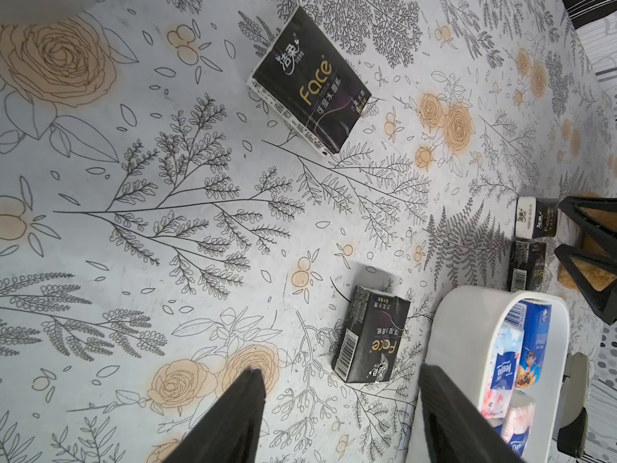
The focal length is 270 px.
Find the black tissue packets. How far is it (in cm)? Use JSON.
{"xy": [310, 79], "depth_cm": 15.2}
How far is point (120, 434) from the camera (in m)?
0.141
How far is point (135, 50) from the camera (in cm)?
13.0
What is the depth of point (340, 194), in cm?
19.8
